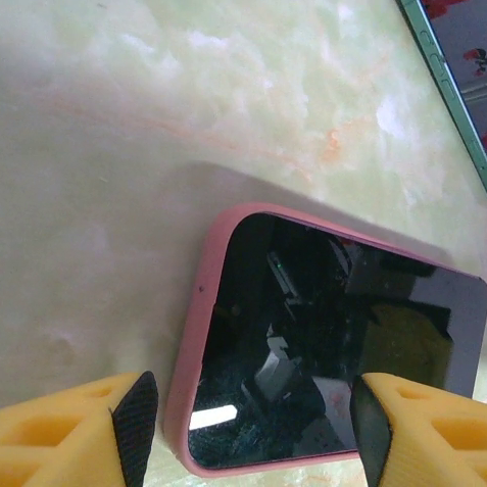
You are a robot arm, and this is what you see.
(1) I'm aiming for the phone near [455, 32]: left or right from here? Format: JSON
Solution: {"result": "right"}
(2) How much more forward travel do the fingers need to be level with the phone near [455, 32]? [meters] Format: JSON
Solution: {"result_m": 0.157}
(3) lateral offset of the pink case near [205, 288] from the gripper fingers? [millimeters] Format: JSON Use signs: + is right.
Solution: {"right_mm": -13}
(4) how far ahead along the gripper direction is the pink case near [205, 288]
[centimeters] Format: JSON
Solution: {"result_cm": 1.6}
